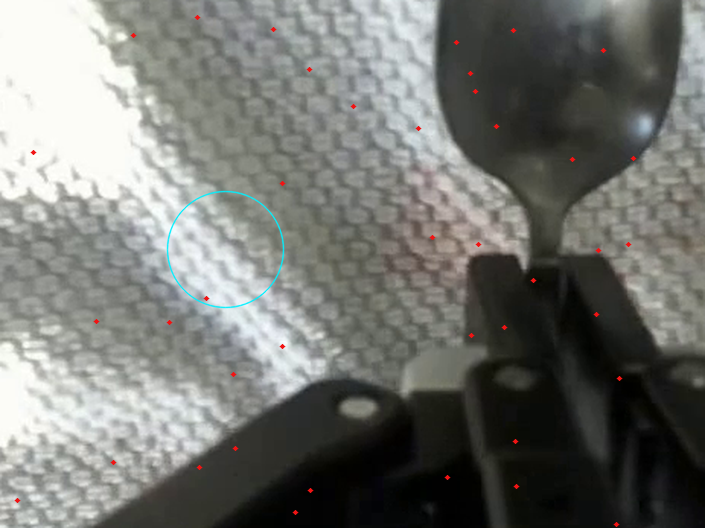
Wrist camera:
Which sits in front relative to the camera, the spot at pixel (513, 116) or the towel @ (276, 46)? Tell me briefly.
The closer one is the spot at pixel (513, 116).
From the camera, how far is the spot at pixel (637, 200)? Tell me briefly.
Maybe 21.4 centimetres.
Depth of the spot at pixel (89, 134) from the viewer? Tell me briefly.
Maybe 19.6 centimetres.
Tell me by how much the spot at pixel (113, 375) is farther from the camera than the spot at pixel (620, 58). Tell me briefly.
Roughly 5.9 centimetres farther from the camera.
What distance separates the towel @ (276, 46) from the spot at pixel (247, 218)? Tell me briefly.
Somewhere around 3.2 centimetres.
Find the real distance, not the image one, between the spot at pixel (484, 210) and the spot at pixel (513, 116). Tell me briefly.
Best guess: 5.5 centimetres.
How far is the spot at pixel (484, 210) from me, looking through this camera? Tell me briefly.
It's 21.1 centimetres away.
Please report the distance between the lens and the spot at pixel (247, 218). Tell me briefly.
Its depth is about 20.3 centimetres.
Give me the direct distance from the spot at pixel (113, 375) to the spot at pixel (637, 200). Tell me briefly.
It comes to 10.5 centimetres.
